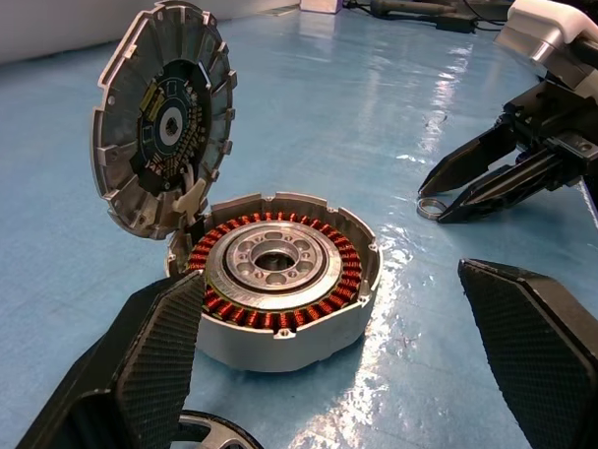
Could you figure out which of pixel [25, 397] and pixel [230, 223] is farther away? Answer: Probably pixel [230, 223].
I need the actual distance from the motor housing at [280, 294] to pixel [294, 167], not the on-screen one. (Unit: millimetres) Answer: Somewhere around 166 mm.
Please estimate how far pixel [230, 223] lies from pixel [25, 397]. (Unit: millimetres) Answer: I'd say 107 mm.
